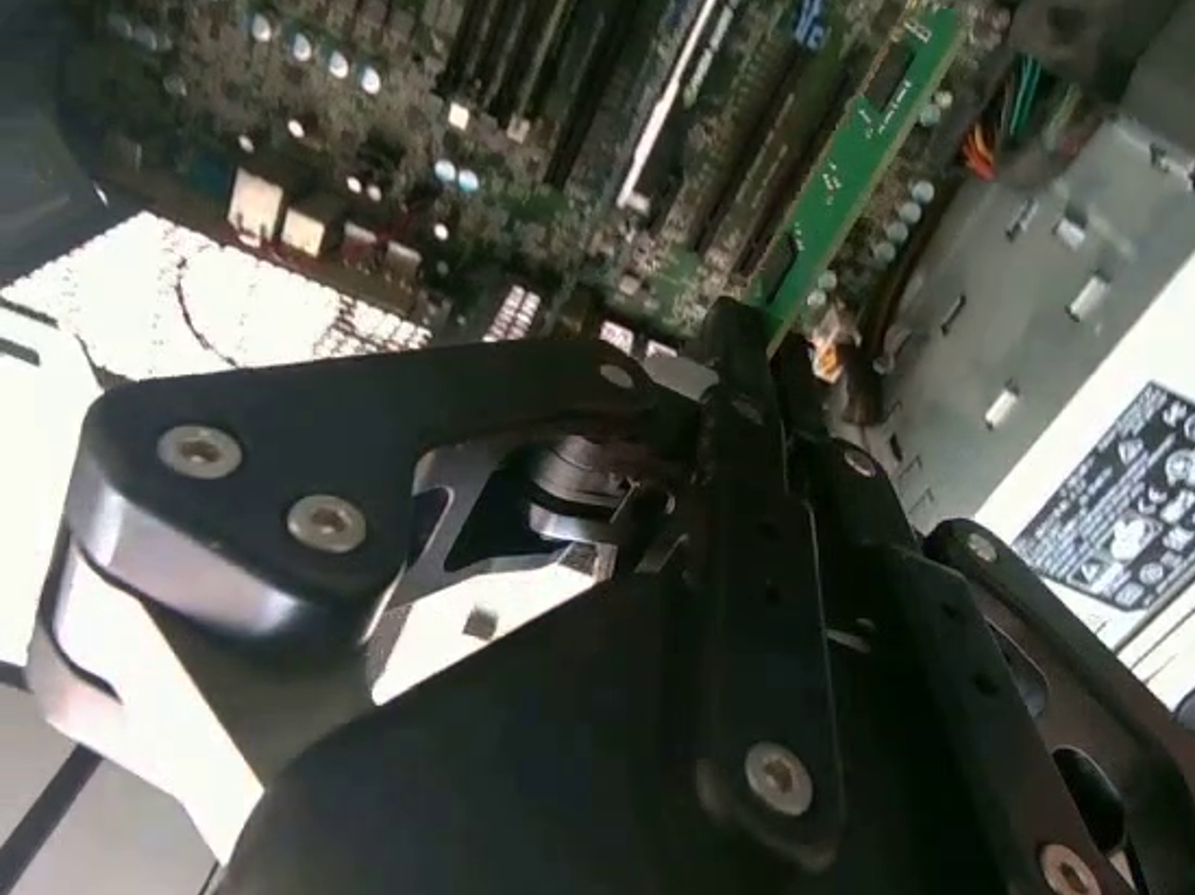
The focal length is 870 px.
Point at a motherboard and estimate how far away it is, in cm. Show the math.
Location: (414, 27)
Edges: (81, 116), (943, 116)
Apparent size = 943 − 81 = 862 px
Physical size ≈ 33.0 cm
Depth = focal length × physical size / apparent size = 870 × 33.0 / 862 = 33.3 cm
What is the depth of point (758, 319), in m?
0.16
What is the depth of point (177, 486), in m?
0.07
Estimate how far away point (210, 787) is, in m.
0.07
